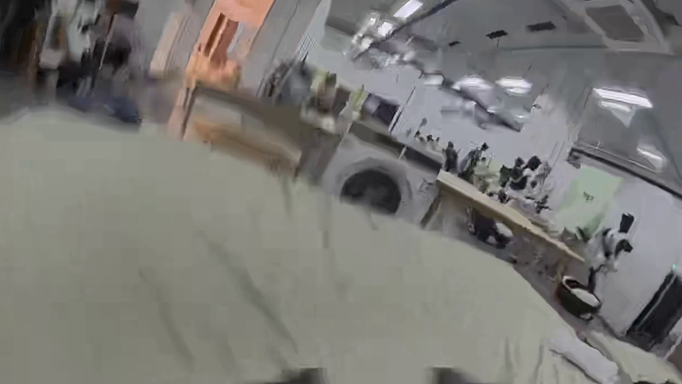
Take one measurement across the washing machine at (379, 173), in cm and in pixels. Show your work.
Actual span: about 62.6 cm
Endpoints: (334, 153), (433, 197)
Span in the image = sqrt((433 - 334)^2 + (197 - 153)^2) = 108 px
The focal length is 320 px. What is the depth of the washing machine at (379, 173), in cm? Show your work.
Distance from the camera = focal length * actual span / span in the image = 320 * 62.6 / 108 = 185.5 cm
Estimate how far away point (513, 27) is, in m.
7.304
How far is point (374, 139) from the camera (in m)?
1.622
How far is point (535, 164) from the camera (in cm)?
444.3
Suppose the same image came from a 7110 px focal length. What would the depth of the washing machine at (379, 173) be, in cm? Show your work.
Distance from the camera = focal length * actual span / span in the image = 7110 * 62.6 / 108 = 4121.2 cm
